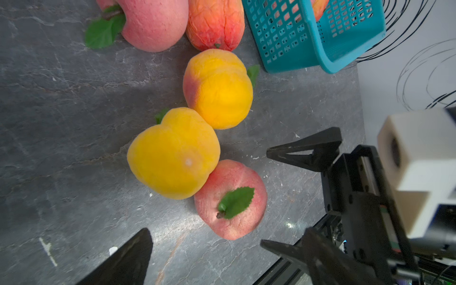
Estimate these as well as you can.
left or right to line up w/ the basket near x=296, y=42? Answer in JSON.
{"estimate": "right"}
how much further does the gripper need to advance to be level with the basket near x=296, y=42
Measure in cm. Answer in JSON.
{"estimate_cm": 17.8}
